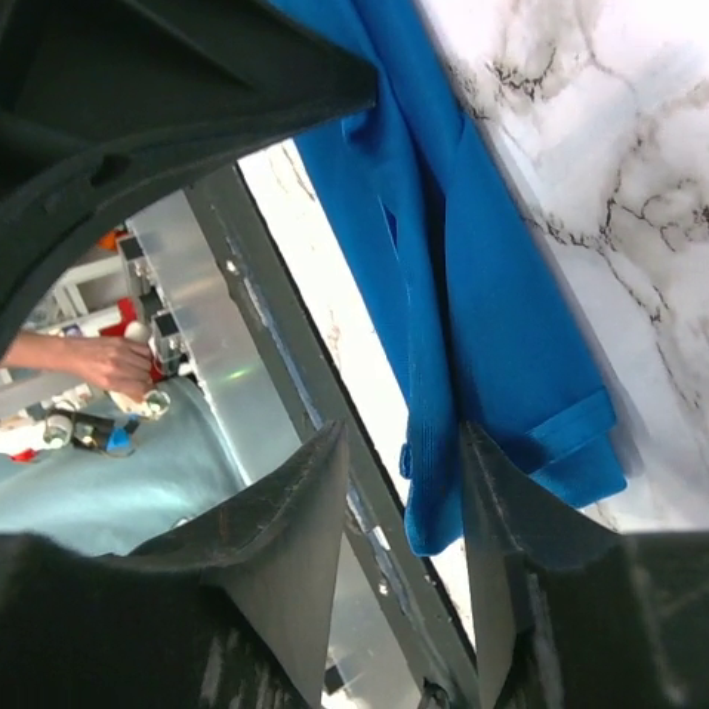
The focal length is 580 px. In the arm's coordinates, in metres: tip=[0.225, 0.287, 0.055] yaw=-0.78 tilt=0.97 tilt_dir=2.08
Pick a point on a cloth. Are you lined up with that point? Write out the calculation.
Cloth: at (475, 326)
Where the gripper would land if lowered vertically: (427, 422)
Error right in the image ≈ 0.004 m
Error up in the image ≈ 0.028 m
Image right, in the arm's axes = (cos(yaw), sin(yaw)) = (cos(-0.78), sin(-0.78)) = (0.711, -0.703)
Image up, in the arm's axes = (-sin(yaw), cos(yaw)) = (0.703, 0.711)
Move = error right · image right + error up · image up = 0.004 · (0.711, -0.703) + 0.028 · (0.703, 0.711) = (0.023, 0.017) m
New position = tip + move = (0.225, 0.287) + (0.023, 0.017) = (0.248, 0.304) m
Length of the move = √(0.023² + 0.017²) = 0.029 m
Lined up (within 0.02 m)? 0.029 ≥ 0.02, so no
